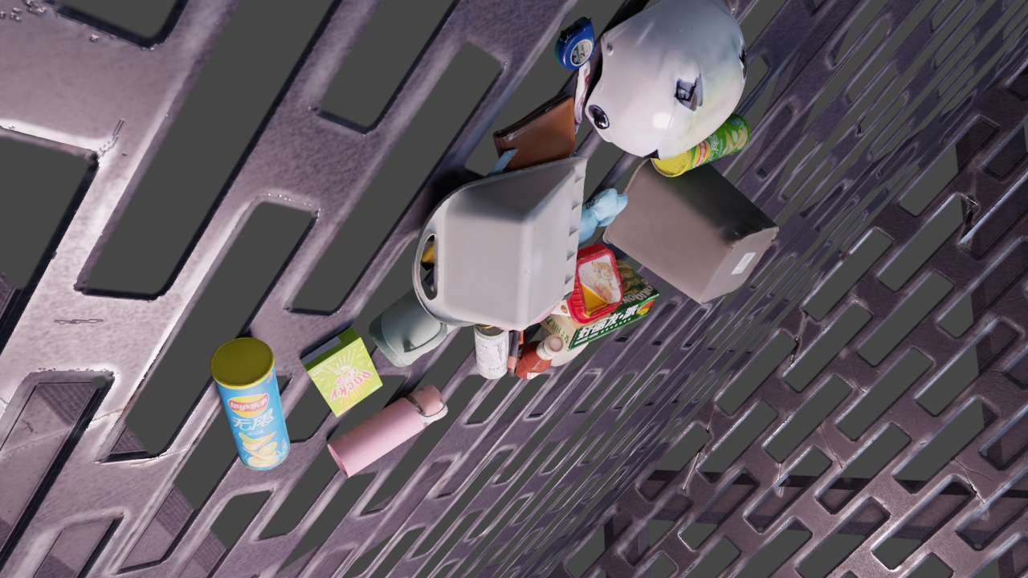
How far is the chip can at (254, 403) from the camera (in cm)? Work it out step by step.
Edges: (237, 337), (262, 470)
Physical size parallel to the image plane ≈ 17.1 cm
Size in pixels = √((262 − 237)² + (470 − 337)²) = 135 px
Focal length ≈ 740 px
Distance from the camera = focal length × physical size ÷ size in pixels = 740 × 17.1 ÷ 135 = 93.7 cm
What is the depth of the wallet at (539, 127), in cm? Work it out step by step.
Edges: (494, 141), (575, 121)
Physical size parallel to the image plane ≈ 11.2 cm
Size in pixels = √((575 − 494)² + (141 − 121)²) = 83 px
Distance from the camera = focal length × physical size ÷ size in pixels = 740 × 11.2 ÷ 83 = 99.9 cm
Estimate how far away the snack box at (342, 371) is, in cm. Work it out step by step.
Edges: (324, 343), (362, 400)
Physical size parallel to the image plane ≈ 9.9 cm
Size in pixels = √((362 − 324)² + (400 − 343)²) = 69 px
Distance from the camera = focal length × physical size ÷ size in pixels = 740 × 9.9 ÷ 69 = 106.2 cm
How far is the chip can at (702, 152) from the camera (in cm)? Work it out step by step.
Edges: (658, 173), (748, 123)
Physical size parallel to the image plane ≈ 17.3 cm
Size in pixels = √((748 − 658)² + (173 − 123)²) = 103 px
Distance from the camera = focal length × physical size ÷ size in pixels = 740 × 17.3 ÷ 103 = 124.3 cm
